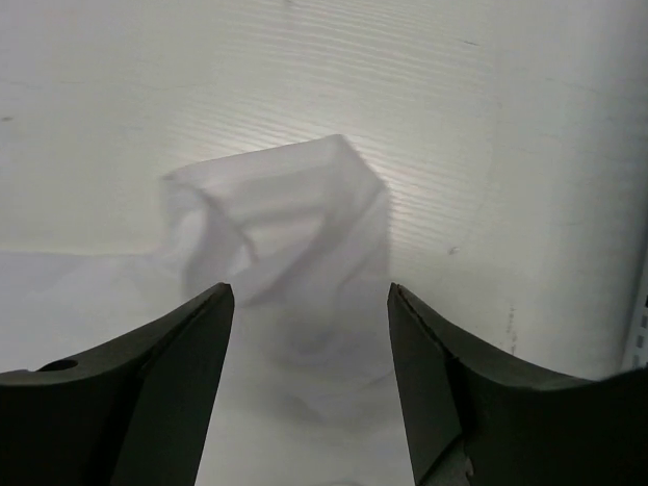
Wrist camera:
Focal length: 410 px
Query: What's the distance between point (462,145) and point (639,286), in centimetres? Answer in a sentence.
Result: The real-world distance between point (462,145) and point (639,286) is approximately 12.7 cm.
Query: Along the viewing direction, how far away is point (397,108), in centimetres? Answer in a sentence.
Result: Along the camera's viewing axis, point (397,108) is 22.4 cm out.
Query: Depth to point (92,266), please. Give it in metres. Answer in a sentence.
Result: The camera sees point (92,266) at a depth of 0.234 m.
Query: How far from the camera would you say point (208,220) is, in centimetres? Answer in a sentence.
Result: Along the camera's viewing axis, point (208,220) is 23.1 cm out.
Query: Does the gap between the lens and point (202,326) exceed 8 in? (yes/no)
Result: no
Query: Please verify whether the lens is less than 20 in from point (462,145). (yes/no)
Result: yes
